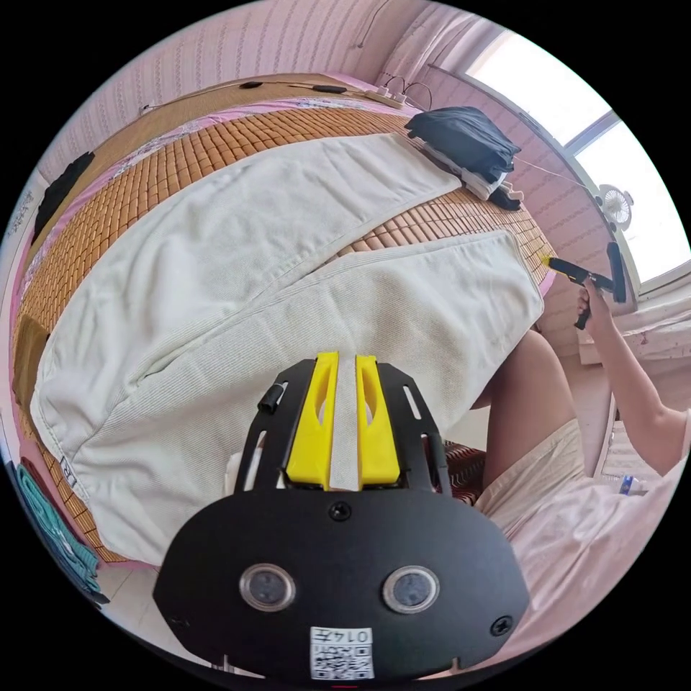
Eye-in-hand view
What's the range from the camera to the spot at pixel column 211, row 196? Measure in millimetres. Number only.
219
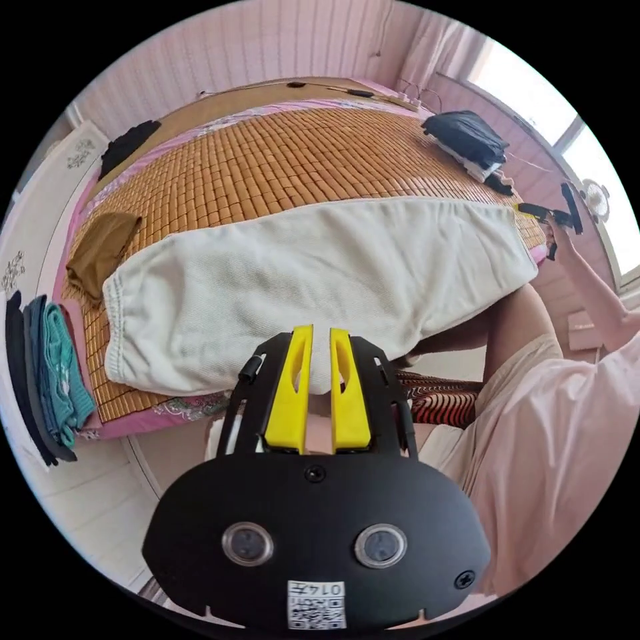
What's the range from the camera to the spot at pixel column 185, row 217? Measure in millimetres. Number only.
311
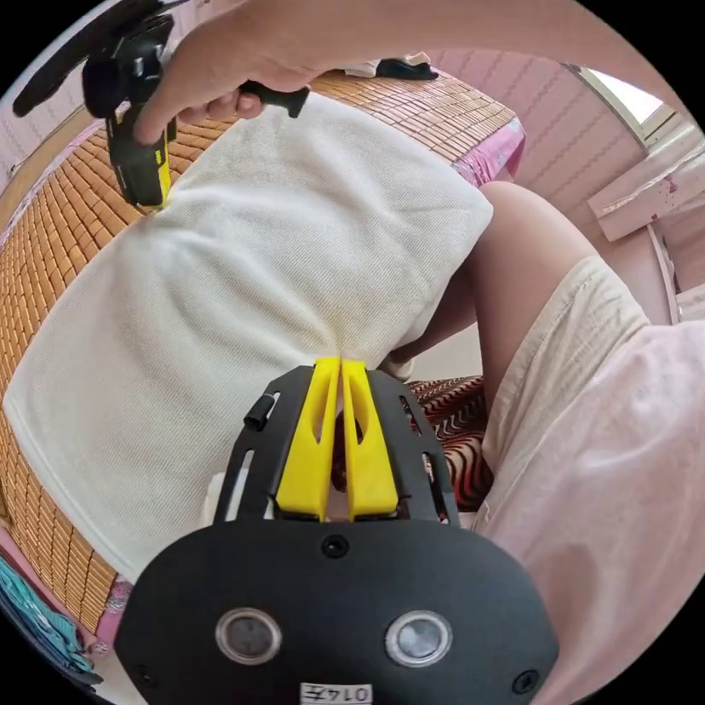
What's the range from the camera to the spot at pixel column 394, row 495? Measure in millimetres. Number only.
61
